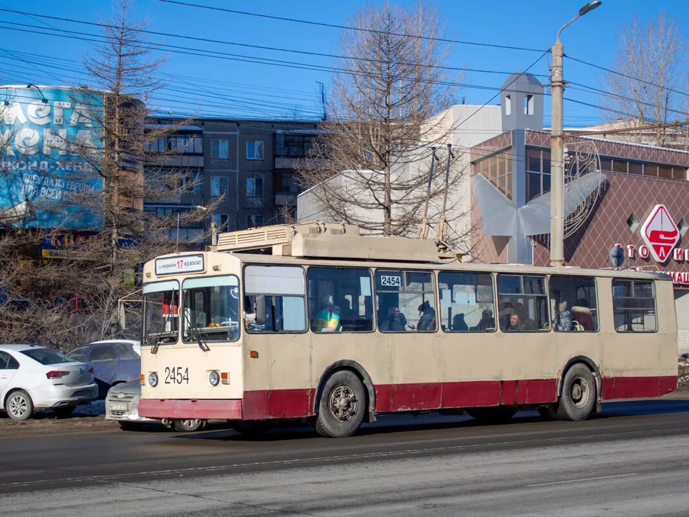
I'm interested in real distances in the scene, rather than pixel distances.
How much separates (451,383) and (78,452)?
6216 mm

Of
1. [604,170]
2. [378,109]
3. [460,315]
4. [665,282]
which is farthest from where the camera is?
[604,170]

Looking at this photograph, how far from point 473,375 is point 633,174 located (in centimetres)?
3089

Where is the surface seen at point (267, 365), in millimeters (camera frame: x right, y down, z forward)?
(-1139, 1571, 13085)

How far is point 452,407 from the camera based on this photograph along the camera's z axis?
15422mm

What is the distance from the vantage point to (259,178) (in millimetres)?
71777

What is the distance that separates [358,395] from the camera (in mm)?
14099

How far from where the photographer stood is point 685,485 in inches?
366

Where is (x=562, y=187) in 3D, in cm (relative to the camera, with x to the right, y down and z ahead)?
(543, -178, 2229)

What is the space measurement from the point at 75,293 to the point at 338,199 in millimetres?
9483

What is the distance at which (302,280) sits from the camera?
13749mm

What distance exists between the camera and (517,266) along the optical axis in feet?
54.4

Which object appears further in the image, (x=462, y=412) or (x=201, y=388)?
(x=462, y=412)

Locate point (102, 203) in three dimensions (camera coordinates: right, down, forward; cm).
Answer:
(-817, -185, 3005)

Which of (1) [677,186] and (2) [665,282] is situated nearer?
(2) [665,282]

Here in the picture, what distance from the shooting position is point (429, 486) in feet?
30.0

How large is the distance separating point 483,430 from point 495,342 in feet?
5.15

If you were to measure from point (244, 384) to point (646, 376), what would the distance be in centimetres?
939

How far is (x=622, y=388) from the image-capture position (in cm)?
1785

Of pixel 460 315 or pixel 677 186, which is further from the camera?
pixel 677 186

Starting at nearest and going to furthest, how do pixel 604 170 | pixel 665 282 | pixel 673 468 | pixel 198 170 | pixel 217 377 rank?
pixel 673 468, pixel 217 377, pixel 665 282, pixel 604 170, pixel 198 170

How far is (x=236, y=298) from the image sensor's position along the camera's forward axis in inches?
513

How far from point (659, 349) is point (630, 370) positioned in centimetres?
97
